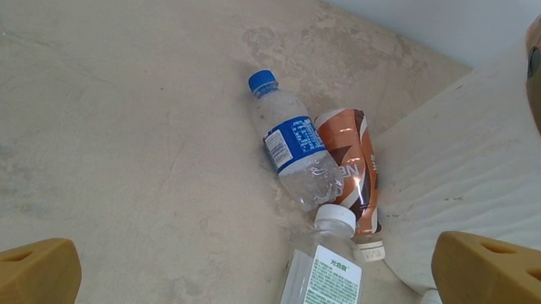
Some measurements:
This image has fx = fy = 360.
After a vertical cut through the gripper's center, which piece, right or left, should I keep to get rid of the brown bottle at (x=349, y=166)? left
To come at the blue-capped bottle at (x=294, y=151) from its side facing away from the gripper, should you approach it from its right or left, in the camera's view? right
